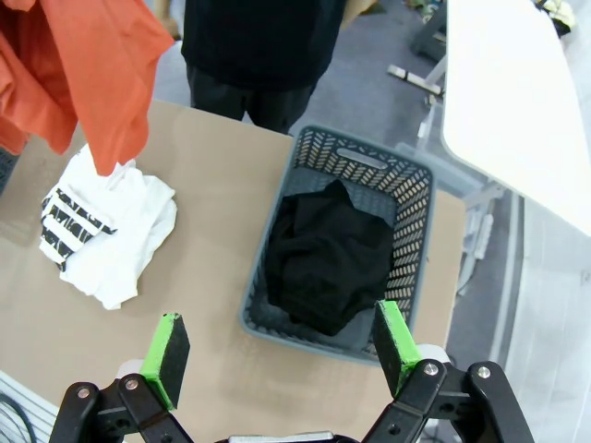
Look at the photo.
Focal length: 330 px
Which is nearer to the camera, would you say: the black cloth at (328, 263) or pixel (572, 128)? the black cloth at (328, 263)
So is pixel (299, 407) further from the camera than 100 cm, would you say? no
